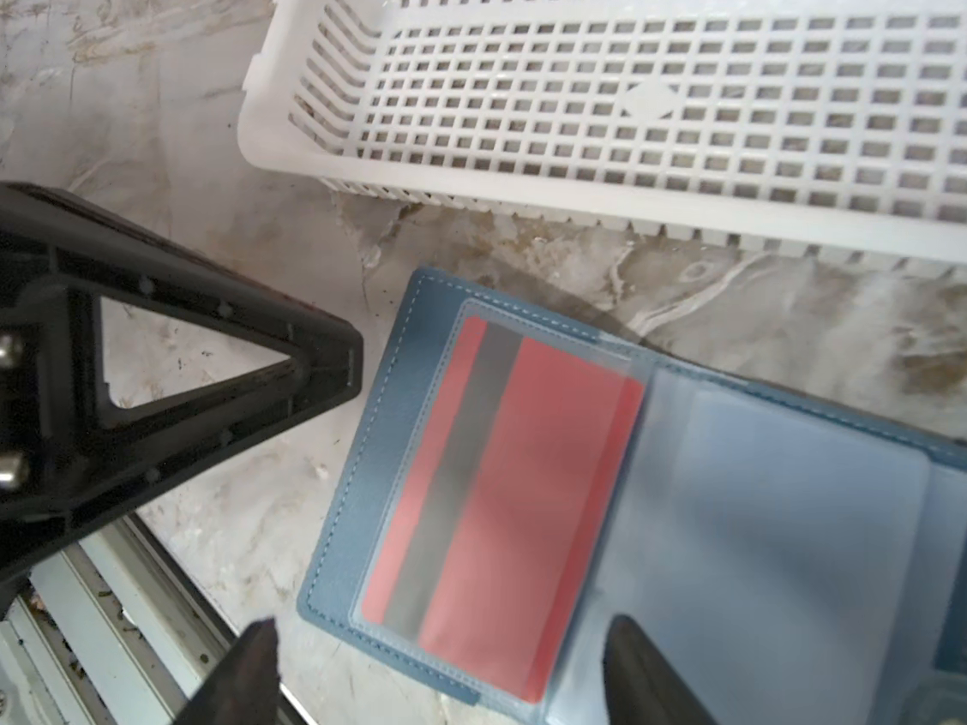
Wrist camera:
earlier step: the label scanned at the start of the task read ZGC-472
Checking alignment with the holder located at (789,523): does the arm go left or right?
Right
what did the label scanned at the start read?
ZGC-472
Tell me the along-axis distance from the gripper's tips to the holder located at (789,523). Give it in mm.
42 mm
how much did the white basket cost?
can't tell from the photo
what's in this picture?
a blue stitched wallet-like holder with a red card with a dark stripe in a clear pocket lies on a marbled surface, next to a white plastic basket and a black gripper part.
